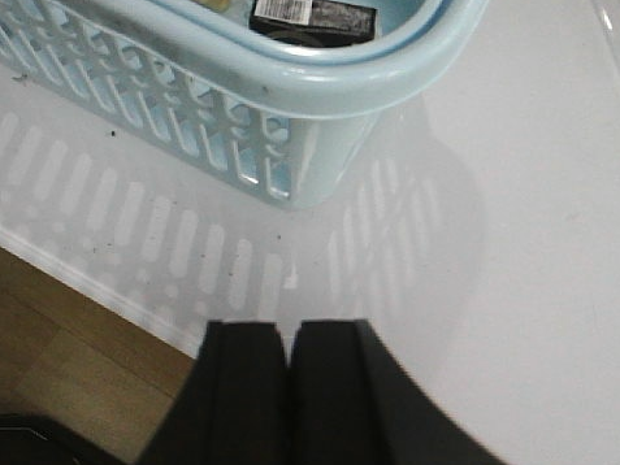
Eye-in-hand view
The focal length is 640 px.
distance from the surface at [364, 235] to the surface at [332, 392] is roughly 0.293 metres
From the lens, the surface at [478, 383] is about 0.359 metres away.
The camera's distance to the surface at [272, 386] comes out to 0.095 metres.
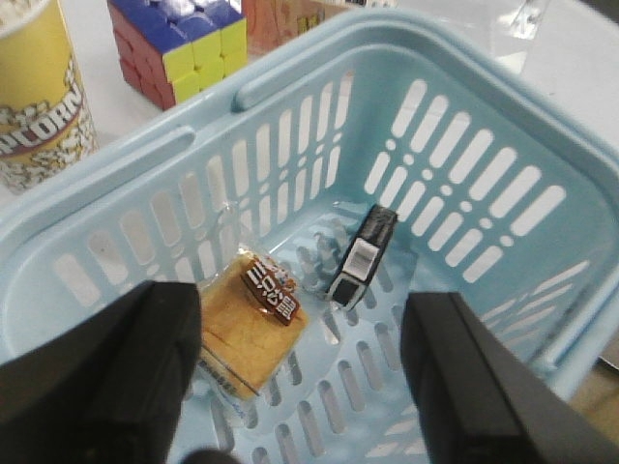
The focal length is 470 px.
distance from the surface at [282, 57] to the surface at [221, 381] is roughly 0.213 metres
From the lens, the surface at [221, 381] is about 0.320 metres away.
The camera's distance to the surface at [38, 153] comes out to 0.372 metres.
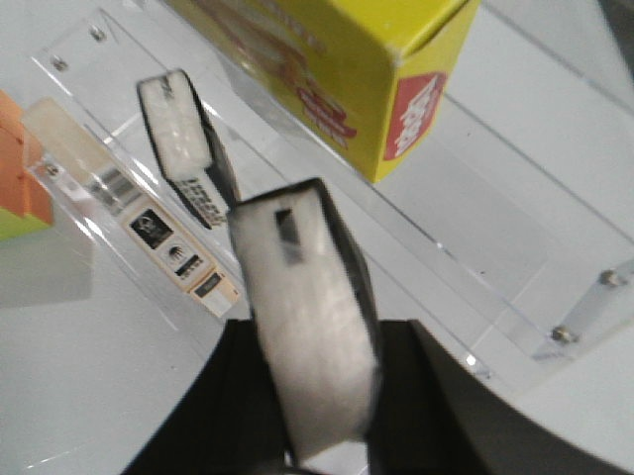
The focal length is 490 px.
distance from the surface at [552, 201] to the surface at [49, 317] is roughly 0.383 metres
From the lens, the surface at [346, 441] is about 0.091 metres away.
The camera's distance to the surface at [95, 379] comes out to 0.337 metres.
